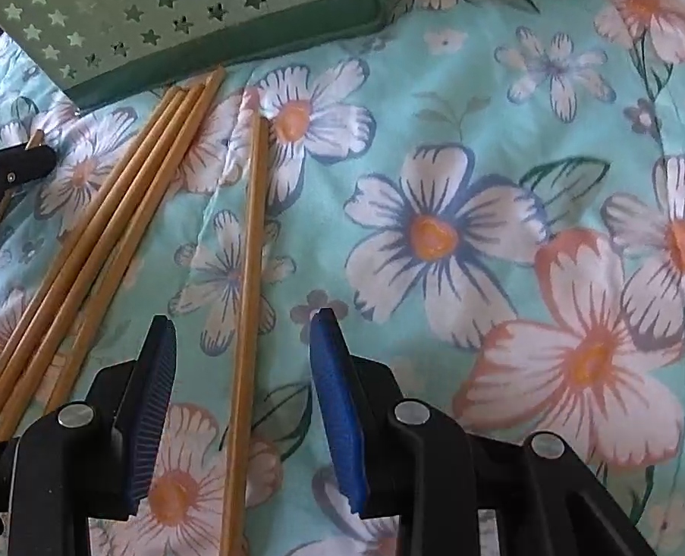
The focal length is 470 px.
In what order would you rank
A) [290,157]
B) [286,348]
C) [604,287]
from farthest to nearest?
[290,157]
[286,348]
[604,287]

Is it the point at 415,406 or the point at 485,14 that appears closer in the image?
the point at 415,406

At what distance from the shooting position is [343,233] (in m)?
0.157

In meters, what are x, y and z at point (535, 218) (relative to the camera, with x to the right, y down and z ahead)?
(0.063, -0.017, 0.141)

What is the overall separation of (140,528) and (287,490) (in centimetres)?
5.6

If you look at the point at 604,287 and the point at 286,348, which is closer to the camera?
the point at 604,287

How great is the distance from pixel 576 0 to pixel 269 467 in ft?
0.726

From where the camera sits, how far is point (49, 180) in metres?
0.210

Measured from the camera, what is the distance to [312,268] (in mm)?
156

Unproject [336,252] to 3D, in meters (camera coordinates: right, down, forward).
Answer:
(-0.002, -0.008, 0.155)

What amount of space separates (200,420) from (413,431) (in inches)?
3.56

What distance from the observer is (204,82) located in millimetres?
204

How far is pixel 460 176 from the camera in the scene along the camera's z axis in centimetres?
15.2

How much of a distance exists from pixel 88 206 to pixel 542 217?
189 mm

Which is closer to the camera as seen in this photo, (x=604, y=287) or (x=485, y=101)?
(x=604, y=287)

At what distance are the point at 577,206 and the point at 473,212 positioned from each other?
1.42 inches

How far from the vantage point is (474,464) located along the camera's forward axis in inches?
2.95

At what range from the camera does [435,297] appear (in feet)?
0.466

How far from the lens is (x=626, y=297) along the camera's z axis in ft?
0.405

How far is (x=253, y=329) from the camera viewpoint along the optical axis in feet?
0.501

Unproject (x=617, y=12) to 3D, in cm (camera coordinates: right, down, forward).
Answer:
(12.9, -10.6, 15.5)

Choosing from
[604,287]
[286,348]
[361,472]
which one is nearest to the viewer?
[361,472]

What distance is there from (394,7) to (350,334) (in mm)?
152
